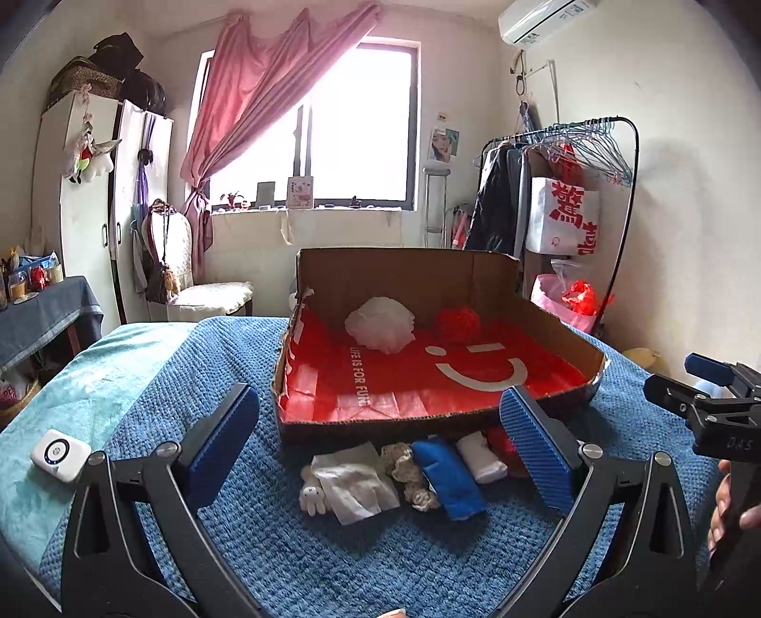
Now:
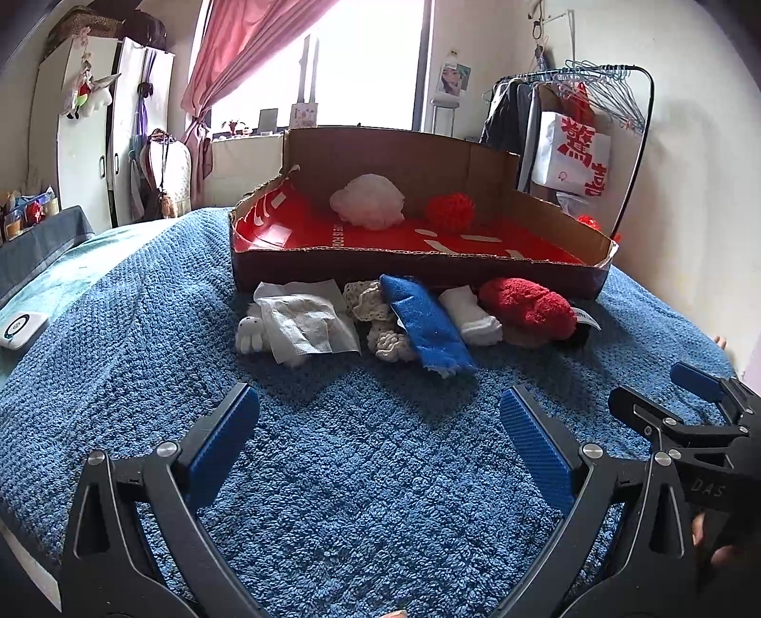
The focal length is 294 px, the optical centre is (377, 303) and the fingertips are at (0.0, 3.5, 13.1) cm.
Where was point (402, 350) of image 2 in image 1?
[433, 504]
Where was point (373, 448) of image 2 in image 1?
[419, 575]
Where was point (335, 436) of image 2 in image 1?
[392, 570]
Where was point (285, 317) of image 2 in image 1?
[342, 490]
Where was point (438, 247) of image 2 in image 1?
[449, 373]
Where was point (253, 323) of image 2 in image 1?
[315, 493]
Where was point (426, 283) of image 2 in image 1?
[446, 435]
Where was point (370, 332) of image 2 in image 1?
[406, 488]
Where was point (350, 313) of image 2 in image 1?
[389, 475]
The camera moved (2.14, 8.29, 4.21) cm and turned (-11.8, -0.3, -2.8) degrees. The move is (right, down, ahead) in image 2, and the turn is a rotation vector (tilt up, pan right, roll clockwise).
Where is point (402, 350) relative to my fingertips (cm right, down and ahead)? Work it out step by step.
Same point in image 1: (433, 504)
Lens distortion: too large to triangulate
Depth ~ 15.5 cm
Right of the camera = (x - centre x) * depth / focal length = (402 - 377) * 15.5 / 294 = 1.3 cm
Down from the camera = (y - centre y) * depth / focal length = (350 - 303) * 15.5 / 294 = 2.5 cm
From the fingertips = (right, down, depth) - fingertips = (1.3, 2.5, 15.5) - (0.0, 3.5, 13.1) = (1.3, -1.0, 2.4) cm
Between the fingers? no
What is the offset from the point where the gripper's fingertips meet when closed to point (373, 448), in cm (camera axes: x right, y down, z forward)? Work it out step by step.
Same point in image 1: (419, 575)
Lens distortion: too large to triangulate
Depth ~ 11.4 cm
Right of the camera ~ -0.2 cm
Down from the camera ~ 6.1 cm
From the fingertips = (right, down, depth) - fingertips = (-0.2, 6.1, 11.4) - (0.0, 3.5, 13.1) = (-0.2, 2.6, -1.7) cm
Between the fingers? no
